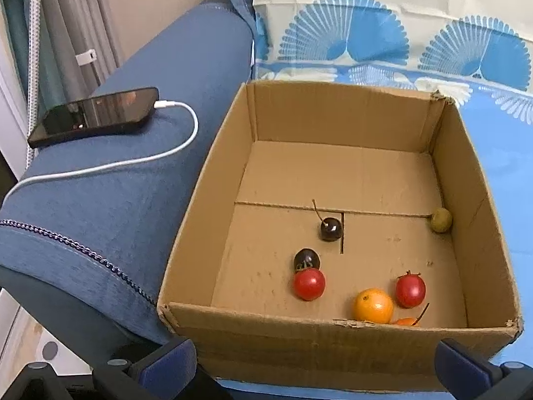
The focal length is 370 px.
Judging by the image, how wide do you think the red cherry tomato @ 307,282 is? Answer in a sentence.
It's about 1.3 in across.

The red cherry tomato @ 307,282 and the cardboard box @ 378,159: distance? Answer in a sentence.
I get 9.4 in.

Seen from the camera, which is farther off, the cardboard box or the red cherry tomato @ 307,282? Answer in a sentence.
My answer is the cardboard box.

